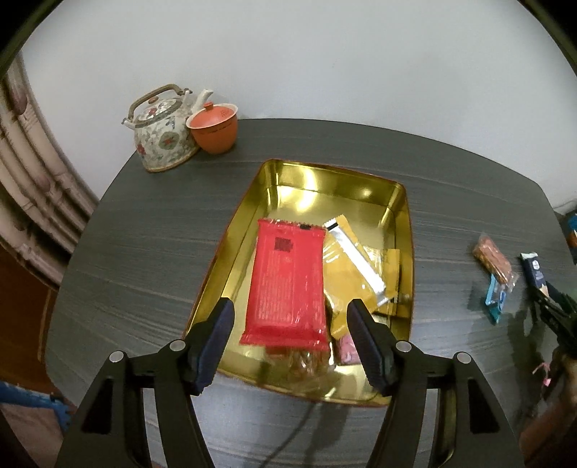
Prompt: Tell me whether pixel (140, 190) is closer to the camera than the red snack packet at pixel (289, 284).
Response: no

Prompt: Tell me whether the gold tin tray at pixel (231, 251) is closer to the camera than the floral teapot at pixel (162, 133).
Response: yes

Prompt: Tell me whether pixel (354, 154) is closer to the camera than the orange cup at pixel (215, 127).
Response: no

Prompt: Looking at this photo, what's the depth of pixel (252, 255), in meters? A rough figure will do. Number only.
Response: 0.24

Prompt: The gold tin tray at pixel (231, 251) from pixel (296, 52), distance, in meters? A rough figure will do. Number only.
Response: 0.36

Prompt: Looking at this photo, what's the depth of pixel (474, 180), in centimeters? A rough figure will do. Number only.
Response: 31

